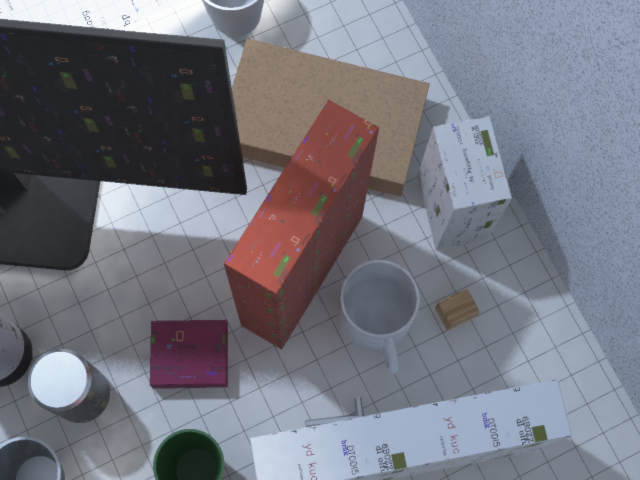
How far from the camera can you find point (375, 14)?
4.465 feet

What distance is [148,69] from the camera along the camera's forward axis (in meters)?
0.876

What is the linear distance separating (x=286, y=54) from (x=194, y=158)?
0.272m

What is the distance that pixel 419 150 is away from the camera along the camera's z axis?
1.312 m

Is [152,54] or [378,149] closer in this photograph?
[152,54]

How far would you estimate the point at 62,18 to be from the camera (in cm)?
234.2

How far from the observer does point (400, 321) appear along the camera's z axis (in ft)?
4.099

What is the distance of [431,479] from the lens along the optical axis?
1.205 metres

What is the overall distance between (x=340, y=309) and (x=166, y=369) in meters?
0.208

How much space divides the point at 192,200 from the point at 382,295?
0.257 m

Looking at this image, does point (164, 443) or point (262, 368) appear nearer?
point (164, 443)

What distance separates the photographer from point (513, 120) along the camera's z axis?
1.187m

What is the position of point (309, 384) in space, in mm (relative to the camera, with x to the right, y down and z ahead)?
(-12, 167, 1232)

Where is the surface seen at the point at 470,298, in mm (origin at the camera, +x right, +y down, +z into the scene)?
(174, 68, 1228)

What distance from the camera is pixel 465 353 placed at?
1.245 meters

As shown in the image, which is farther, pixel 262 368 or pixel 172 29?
pixel 172 29

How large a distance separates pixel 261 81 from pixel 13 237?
0.349 m
